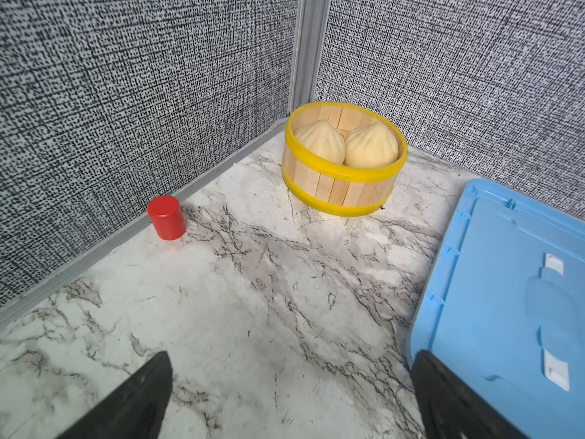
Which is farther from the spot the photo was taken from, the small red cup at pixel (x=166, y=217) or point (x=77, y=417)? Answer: small red cup at pixel (x=166, y=217)
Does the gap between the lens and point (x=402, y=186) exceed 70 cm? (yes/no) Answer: no
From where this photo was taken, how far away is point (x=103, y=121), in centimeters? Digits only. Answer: 26.0
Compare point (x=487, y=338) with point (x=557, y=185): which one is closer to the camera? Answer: point (x=487, y=338)
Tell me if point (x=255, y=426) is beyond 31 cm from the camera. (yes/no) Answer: no
